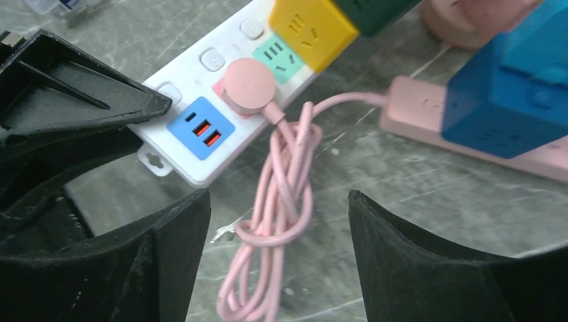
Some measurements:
closer to TCP (the yellow cube adapter/the plug near [506, 115]) - the yellow cube adapter
fingertip-to-white power strip near [184, 80] distance - 4.4 inches
